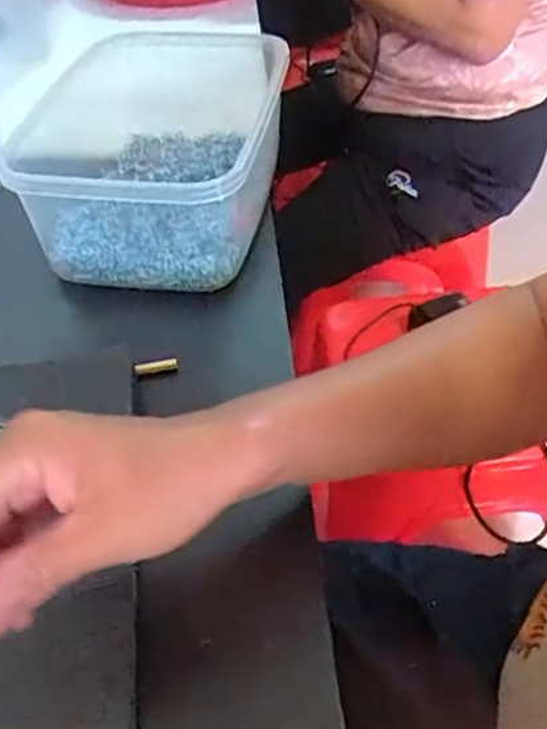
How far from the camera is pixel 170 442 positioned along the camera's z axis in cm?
29.9

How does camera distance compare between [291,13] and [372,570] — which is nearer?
[372,570]

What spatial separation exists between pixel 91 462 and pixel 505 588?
0.371 meters

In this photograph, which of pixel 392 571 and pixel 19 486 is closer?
pixel 19 486

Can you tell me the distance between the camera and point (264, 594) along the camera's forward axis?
361 mm

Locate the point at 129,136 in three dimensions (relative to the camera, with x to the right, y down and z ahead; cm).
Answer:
(-12.5, -19.8, 65.8)

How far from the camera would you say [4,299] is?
526mm

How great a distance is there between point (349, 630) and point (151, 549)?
0.247 meters

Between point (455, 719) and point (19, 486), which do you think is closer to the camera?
point (19, 486)

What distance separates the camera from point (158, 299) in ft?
1.707

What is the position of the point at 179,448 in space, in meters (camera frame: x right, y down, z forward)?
(-0.038, 0.034, 0.299)

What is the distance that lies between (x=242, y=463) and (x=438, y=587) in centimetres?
27.7

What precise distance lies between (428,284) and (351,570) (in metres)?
1.004

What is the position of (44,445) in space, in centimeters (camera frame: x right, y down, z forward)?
(-8.5, 3.0, 27.5)

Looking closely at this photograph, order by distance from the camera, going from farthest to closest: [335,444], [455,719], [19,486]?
[455,719] → [335,444] → [19,486]

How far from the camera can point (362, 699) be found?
492 millimetres

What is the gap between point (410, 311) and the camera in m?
0.880

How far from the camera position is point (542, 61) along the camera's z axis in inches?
35.97

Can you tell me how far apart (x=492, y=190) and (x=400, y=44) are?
22.8cm

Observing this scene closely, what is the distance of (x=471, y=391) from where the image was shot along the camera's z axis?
365 millimetres

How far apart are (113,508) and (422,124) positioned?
0.802 m

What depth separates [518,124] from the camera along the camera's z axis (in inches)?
37.78

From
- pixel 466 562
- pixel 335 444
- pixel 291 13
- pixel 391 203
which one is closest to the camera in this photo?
pixel 335 444
